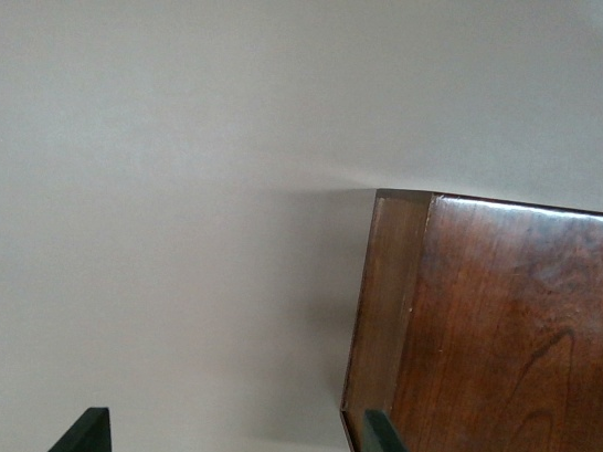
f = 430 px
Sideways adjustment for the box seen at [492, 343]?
Right by 23.5 cm
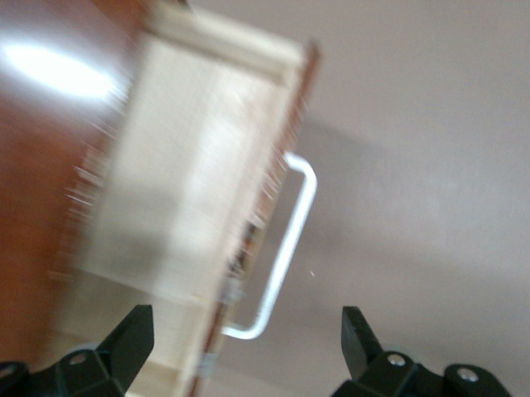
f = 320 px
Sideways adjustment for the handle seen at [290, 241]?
Right by 4.0 cm
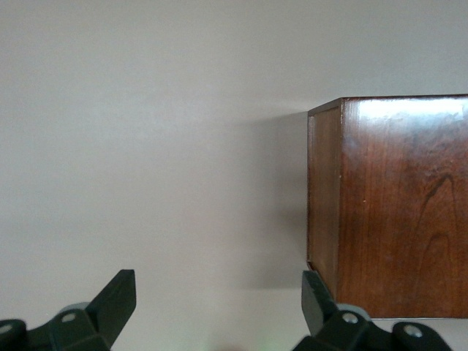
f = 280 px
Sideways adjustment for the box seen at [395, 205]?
Right by 24.6 cm
